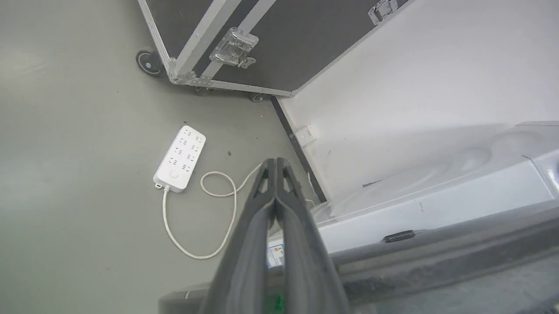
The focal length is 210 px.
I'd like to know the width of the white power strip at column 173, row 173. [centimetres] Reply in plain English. For the white power strip at column 173, row 173, the width is 9.6 centimetres.
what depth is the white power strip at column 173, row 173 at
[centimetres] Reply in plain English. From where the picture was taken, the white power strip at column 173, row 173 is about 65.6 centimetres away.
